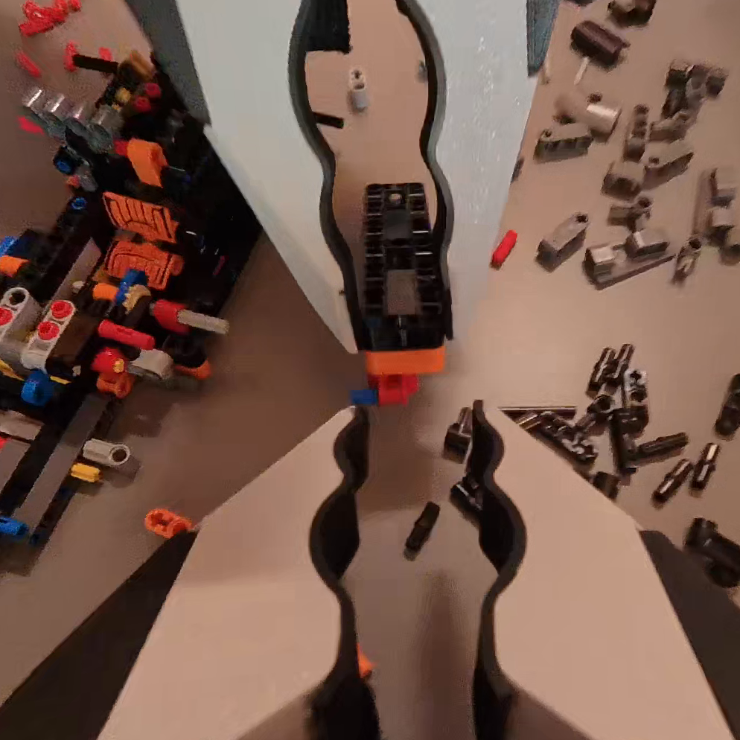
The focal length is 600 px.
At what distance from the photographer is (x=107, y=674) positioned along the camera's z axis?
6.8cm

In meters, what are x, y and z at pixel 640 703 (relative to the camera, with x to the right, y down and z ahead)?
(0.031, 0.038, 0.060)

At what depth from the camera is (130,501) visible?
200mm

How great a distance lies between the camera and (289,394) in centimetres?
21.7

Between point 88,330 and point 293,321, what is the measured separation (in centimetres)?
6.9

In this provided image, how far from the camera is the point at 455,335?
0.172 m

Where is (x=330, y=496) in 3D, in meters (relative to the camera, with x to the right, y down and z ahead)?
(-0.006, 0.022, 0.098)

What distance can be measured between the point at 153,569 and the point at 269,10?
0.109 metres

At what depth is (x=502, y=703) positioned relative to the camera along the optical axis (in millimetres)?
65

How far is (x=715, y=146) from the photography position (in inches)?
10.34

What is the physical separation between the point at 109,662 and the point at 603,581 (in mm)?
65

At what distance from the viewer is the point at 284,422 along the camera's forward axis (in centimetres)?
21.1

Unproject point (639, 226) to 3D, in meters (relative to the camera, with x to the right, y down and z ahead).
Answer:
(0.105, -0.052, 0.236)

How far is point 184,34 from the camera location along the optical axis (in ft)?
0.446

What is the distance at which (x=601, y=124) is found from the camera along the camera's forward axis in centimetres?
26.6
